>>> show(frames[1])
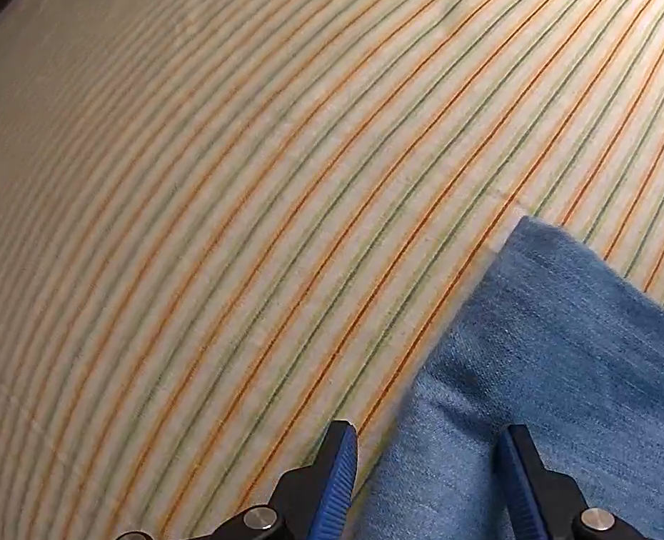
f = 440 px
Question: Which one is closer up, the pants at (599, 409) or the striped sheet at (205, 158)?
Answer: the pants

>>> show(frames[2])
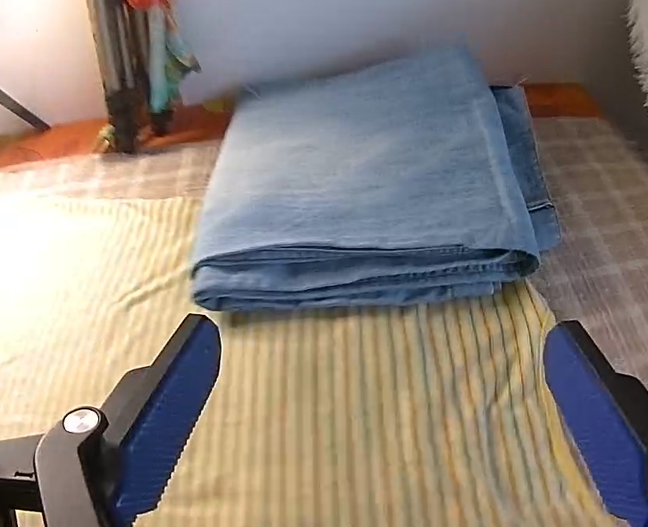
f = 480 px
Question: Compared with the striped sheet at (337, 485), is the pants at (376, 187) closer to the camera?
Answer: no

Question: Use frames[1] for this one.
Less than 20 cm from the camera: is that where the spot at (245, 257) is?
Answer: yes

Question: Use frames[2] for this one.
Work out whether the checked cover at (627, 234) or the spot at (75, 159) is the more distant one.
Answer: I think the spot at (75, 159).

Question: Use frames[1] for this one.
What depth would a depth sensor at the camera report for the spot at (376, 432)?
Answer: Around 12.1 cm.

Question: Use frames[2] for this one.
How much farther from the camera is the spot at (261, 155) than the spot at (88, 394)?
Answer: About 10.1 cm further away.

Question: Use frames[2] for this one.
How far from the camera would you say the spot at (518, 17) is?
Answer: Approximately 46.2 cm.

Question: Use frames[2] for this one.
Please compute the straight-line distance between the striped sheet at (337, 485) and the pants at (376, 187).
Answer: Around 20.7 cm.

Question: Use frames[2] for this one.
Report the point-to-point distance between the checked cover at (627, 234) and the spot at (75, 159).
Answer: Roughly 54.6 cm in a straight line.

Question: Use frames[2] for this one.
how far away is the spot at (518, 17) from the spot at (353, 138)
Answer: My estimate is 26.8 cm.

